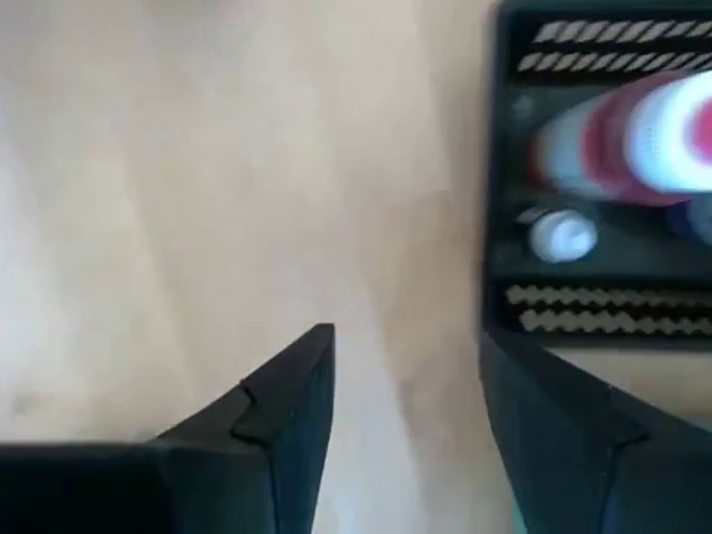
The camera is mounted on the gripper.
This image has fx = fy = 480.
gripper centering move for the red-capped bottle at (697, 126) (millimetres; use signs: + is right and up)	64, 47
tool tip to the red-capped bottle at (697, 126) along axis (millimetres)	17
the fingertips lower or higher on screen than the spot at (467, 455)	higher
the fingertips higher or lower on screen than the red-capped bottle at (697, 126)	lower
